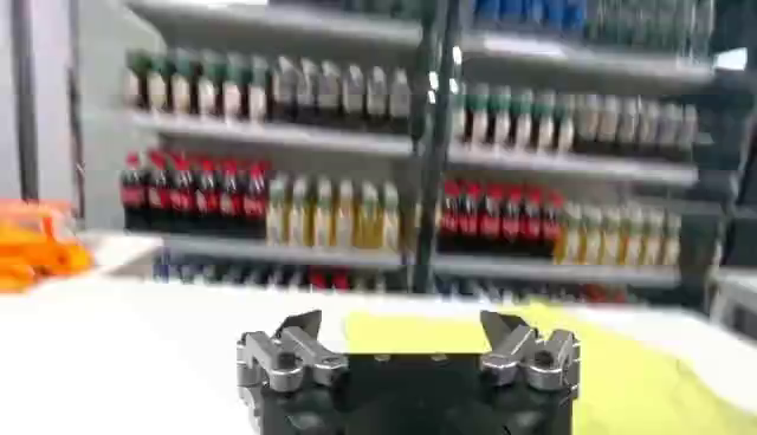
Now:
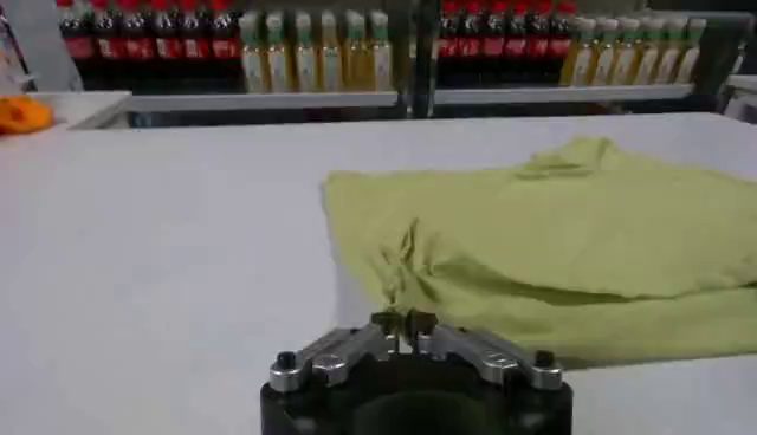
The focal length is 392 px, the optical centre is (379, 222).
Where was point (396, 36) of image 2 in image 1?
[404, 209]
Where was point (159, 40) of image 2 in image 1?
[199, 195]
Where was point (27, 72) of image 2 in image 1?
[82, 214]
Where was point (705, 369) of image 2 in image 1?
out of view
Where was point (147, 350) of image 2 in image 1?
out of view
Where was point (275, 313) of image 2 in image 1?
out of view
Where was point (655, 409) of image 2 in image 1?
out of view
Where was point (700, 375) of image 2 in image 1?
out of view
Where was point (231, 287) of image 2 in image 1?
out of view
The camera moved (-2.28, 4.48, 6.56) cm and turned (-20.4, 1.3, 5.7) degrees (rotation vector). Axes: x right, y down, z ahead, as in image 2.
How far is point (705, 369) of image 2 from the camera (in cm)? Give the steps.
In image 1: out of view, so can't triangulate
Estimated depth ≈ 24.4 cm
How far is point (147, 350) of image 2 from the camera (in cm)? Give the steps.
In image 1: out of view, so can't triangulate
Estimated depth ≈ 24.7 cm
